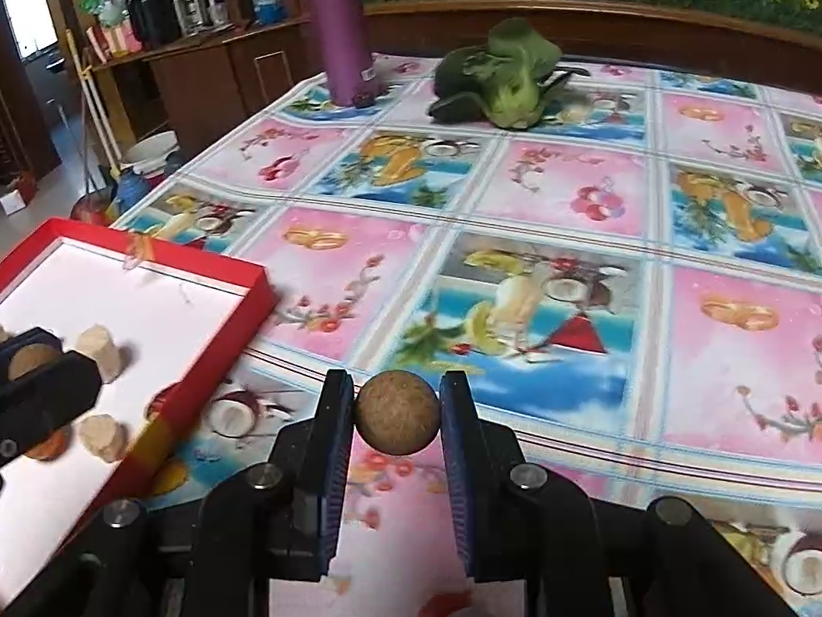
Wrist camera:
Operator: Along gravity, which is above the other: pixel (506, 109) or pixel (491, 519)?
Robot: Pixel (491, 519).
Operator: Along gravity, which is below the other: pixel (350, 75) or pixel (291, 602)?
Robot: Pixel (291, 602).
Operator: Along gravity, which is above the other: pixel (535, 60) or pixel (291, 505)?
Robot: Pixel (291, 505).
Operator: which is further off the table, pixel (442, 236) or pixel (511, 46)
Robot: Pixel (511, 46).
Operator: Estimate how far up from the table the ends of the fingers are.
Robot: Approximately 8.5 cm.
